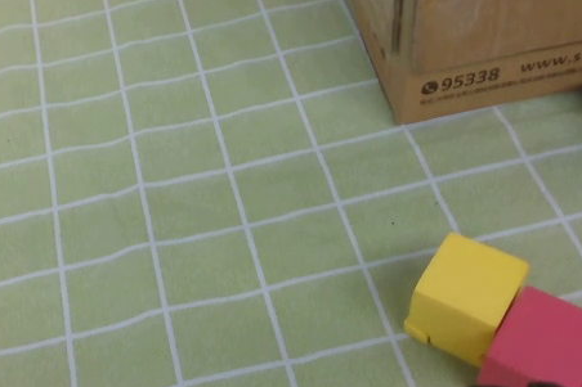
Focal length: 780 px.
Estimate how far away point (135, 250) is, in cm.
39.8
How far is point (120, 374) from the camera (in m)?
0.356
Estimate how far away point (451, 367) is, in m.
0.339
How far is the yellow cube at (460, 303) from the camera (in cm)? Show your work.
True span ≈ 4.9 cm
Endpoints: (438, 348), (489, 247)
Apparent span = √((489 − 438)² + (348 − 247)²) = 113 px
Depth = focal length × true span / apparent span = 780 × 4.9 / 113 = 33.8 cm
